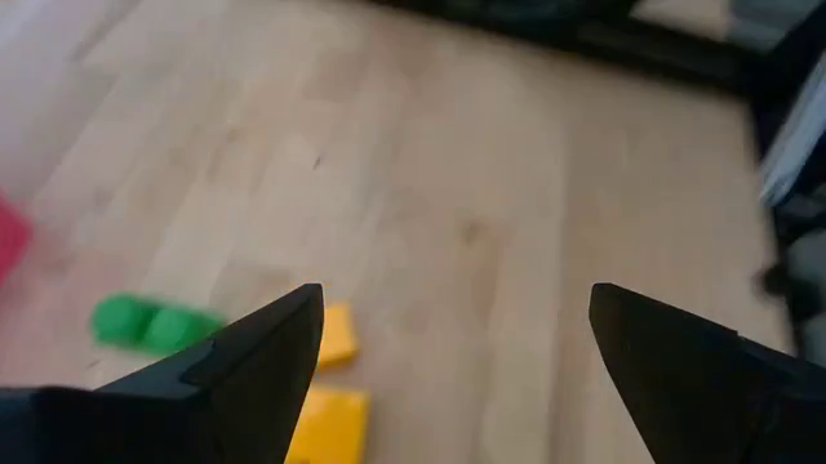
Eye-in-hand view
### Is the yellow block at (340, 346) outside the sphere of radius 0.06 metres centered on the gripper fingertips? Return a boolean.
True

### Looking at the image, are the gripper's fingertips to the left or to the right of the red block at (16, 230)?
Right.

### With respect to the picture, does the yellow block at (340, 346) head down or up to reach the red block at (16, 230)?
Up.

